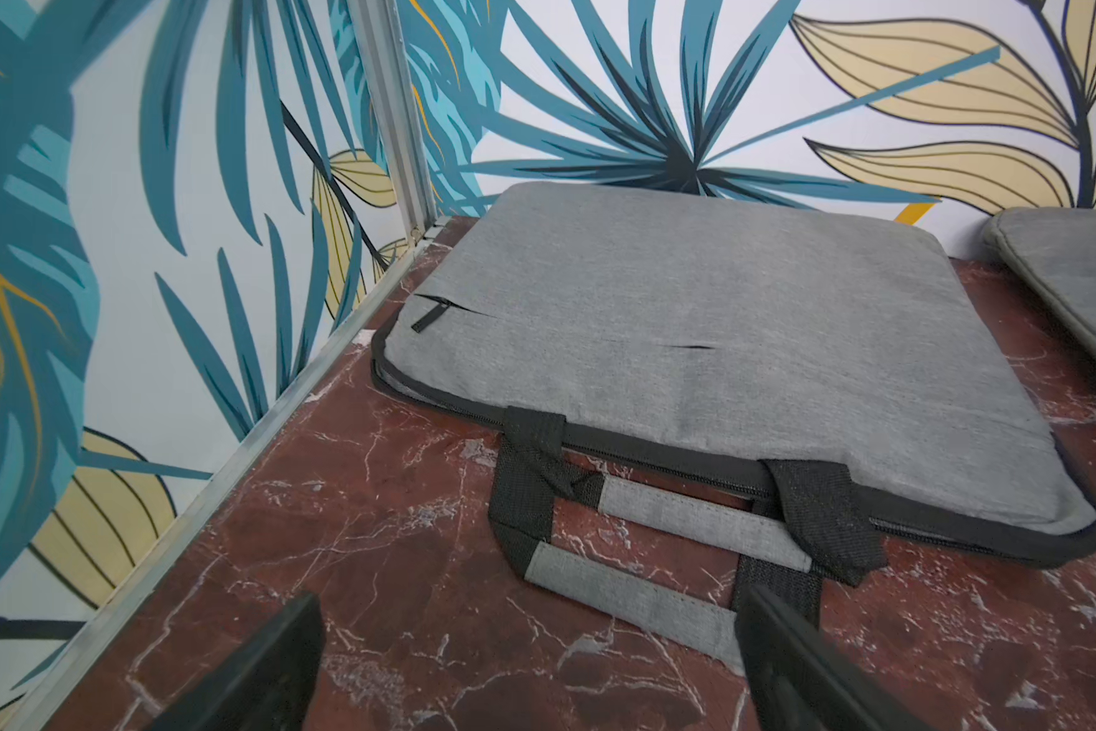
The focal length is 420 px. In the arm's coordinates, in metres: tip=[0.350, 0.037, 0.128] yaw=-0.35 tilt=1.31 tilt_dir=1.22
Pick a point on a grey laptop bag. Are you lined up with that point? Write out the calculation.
Grey laptop bag: pixel (765, 351)
Where the gripper would land, going straight down: (529, 721)
Gap right in the picture: about 0.146 m
Gap up in the picture: about 0.161 m
Picture right, in the arm's axes = (cos(yaw), sin(yaw)) = (cos(-0.35), sin(-0.35)) = (0.939, -0.343)
Picture up, in the arm's axes = (-sin(yaw), cos(yaw)) = (0.343, 0.939)
Move = gap right * picture right + gap up * picture up = 0.146 * (0.939, -0.343) + 0.161 * (0.343, 0.939) = (0.192, 0.101) m
Goal = tip + move = (0.350, 0.037) + (0.192, 0.101) = (0.542, 0.138) m
Distance to move = sqrt(0.192^2 + 0.101^2) = 0.217 m
Lined up (within 0.02 m)? 0.217 >= 0.02, so no
